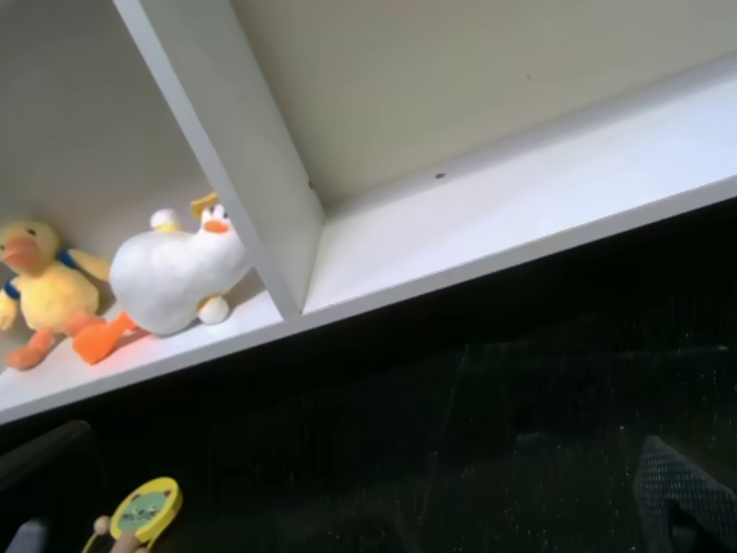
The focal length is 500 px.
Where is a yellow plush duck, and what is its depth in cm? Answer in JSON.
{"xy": [54, 291], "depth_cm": 44.5}
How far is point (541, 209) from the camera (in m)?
0.315
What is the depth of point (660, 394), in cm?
27.6
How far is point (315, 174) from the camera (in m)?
0.481
